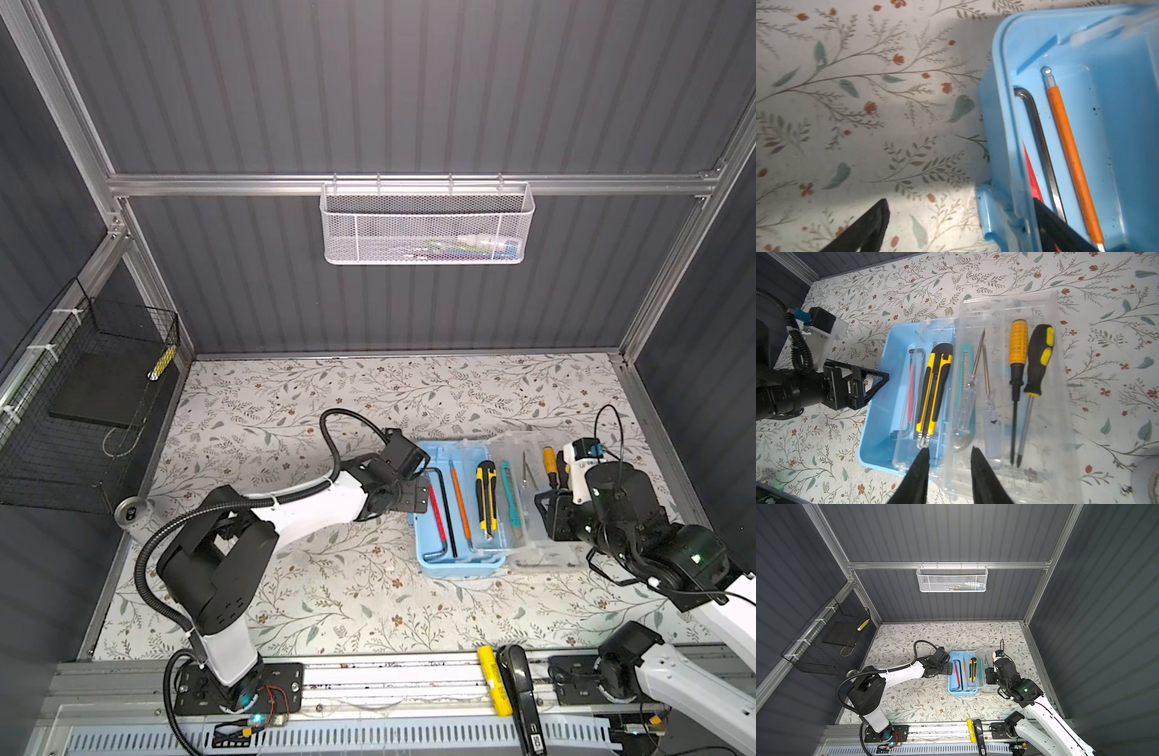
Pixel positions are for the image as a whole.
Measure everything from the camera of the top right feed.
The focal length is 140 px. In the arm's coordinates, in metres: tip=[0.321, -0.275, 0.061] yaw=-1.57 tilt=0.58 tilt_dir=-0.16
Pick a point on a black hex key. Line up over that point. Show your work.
Black hex key: at (1037, 135)
Going straight down, the gripper lands at: (951, 185)
Offset right in the picture ≈ 0.090 m
Offset up in the picture ≈ 0.047 m
Picture right, in the arm's axes = (cos(yaw), sin(yaw)) = (cos(-1.57), sin(-1.57)) = (0.001, -1.000)
Picture up, in the arm's axes = (-sin(yaw), cos(yaw)) = (1.000, 0.001)
Move = offset right * picture right + offset up * picture up = 0.090 * (0.001, -1.000) + 0.047 * (1.000, 0.001) = (0.047, -0.090) m
New position = tip + move = (0.321, -0.275) + (0.047, -0.090) = (0.368, -0.365) m
Distance to move = sqrt(0.047^2 + (-0.090)^2) = 0.102 m
Lined up already (within 0.02 m)? 0.102 >= 0.02, so no
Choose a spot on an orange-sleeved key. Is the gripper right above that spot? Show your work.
Orange-sleeved key: at (1070, 153)
Going straight down, the gripper lands at: (951, 185)
Offset right in the picture ≈ 0.126 m
Offset up in the picture ≈ 0.029 m
Picture right, in the arm's axes = (cos(yaw), sin(yaw)) = (cos(-1.57), sin(-1.57)) = (0.001, -1.000)
Picture up, in the arm's axes = (-sin(yaw), cos(yaw)) = (1.000, 0.001)
Move = offset right * picture right + offset up * picture up = 0.126 * (0.001, -1.000) + 0.029 * (1.000, 0.001) = (0.029, -0.126) m
New position = tip + move = (0.321, -0.275) + (0.029, -0.126) = (0.350, -0.401) m
Distance to move = sqrt(0.029^2 + (-0.126)^2) = 0.129 m
Lined up (within 0.02 m)? 0.129 >= 0.02, so no
